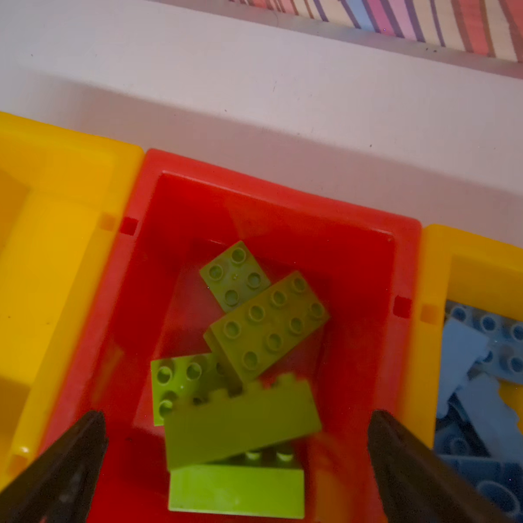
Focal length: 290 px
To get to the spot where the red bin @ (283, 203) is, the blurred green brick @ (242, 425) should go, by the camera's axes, 1 inch to the right, 4 inches up and 1 inch back.
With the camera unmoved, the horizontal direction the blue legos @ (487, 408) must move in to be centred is left.
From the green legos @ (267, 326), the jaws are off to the left as seen in the photo.
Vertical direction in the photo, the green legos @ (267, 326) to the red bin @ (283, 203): up.
